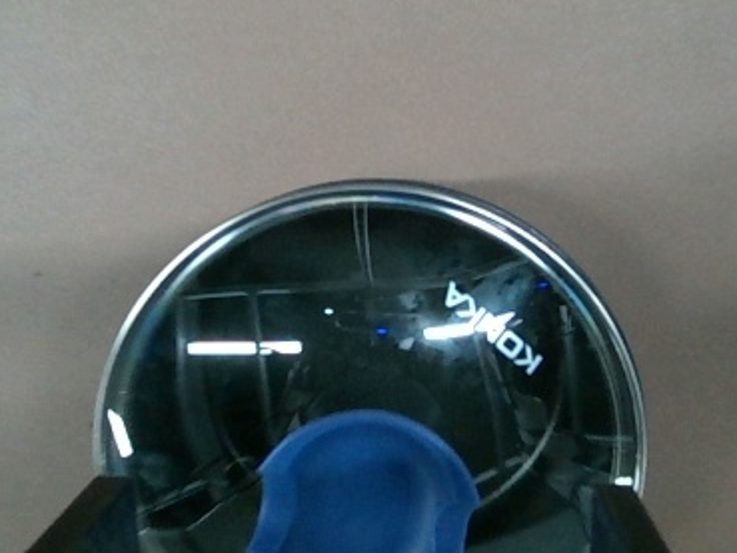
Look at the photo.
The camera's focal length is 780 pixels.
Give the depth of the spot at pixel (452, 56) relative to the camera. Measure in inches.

It's about 11.9 in away.

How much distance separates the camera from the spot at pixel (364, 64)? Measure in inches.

Somewhere near 12.1 in.

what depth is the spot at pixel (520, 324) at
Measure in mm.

Depth: 227 mm.

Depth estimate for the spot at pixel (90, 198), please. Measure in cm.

The depth is 32.5 cm.

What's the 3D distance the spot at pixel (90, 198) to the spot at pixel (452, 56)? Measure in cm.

It's about 15.9 cm.

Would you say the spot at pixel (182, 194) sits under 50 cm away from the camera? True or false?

true

